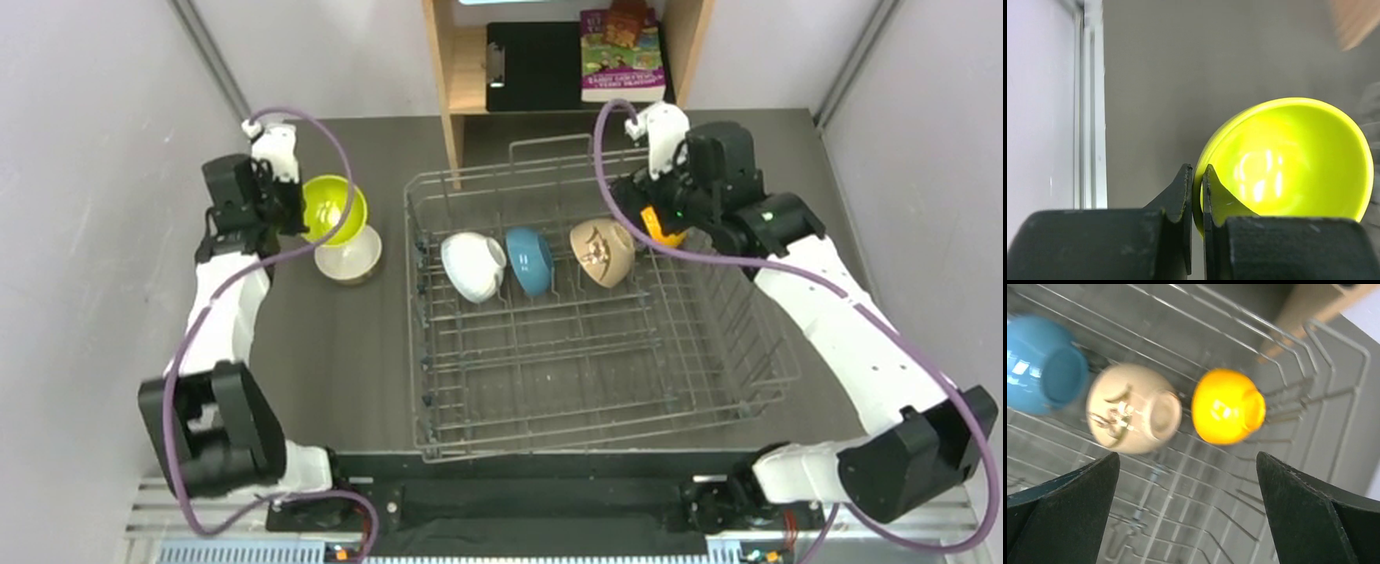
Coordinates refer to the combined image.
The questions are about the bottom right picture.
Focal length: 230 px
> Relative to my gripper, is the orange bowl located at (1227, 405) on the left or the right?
Right.
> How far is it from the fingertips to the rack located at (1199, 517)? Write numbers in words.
Twenty-eight centimetres.
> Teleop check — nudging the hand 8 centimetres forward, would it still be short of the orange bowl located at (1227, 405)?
Yes.
